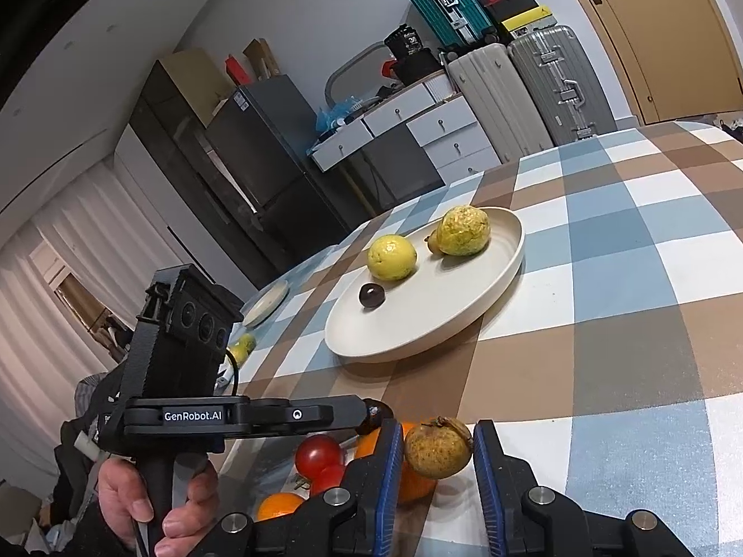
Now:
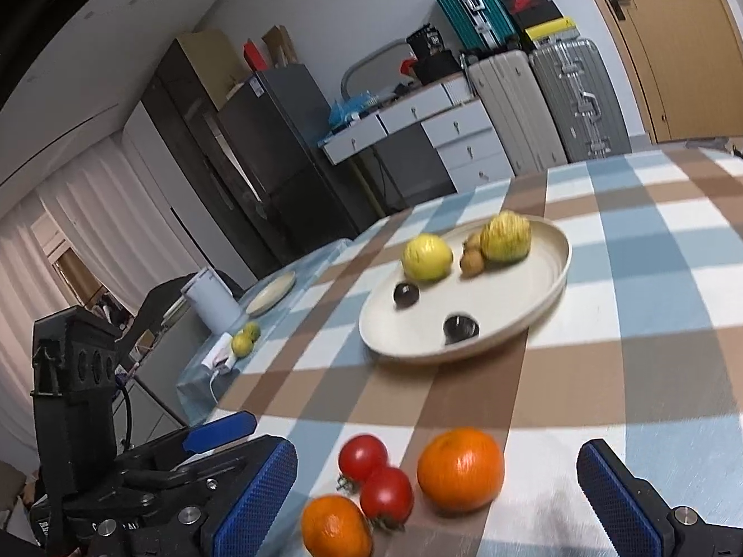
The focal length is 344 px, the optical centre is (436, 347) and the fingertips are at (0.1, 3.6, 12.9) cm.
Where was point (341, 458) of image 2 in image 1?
[297, 458]
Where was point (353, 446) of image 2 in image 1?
[308, 446]
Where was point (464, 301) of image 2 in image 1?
[424, 297]
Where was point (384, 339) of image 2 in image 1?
[346, 341]
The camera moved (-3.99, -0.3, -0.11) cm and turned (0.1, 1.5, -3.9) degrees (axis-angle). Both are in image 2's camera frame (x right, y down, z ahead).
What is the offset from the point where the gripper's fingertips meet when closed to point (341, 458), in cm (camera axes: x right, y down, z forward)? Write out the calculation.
Same point in image 1: (297, 458)
Lens distortion: too large to triangulate
Estimated depth: about 19.6 cm
Right of the camera: about -5.8 cm
Down from the camera: about 6.8 cm
Offset = (right, down, depth) - fingertips = (-5.8, 6.8, 19.6) - (0.1, 3.6, 12.9) = (-5.9, 3.2, 6.7) cm
Would the fingertips close on that exact spot? no
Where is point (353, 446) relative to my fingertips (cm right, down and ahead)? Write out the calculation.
Same point in image 1: (308, 446)
Lens distortion: too large to triangulate
Estimated depth: about 19.7 cm
Right of the camera: about -5.0 cm
Down from the camera: about 5.9 cm
Offset = (right, down, depth) - fingertips = (-5.0, 5.9, 19.7) - (0.1, 3.6, 12.9) = (-5.1, 2.3, 6.8) cm
Would the fingertips close on that exact spot? no
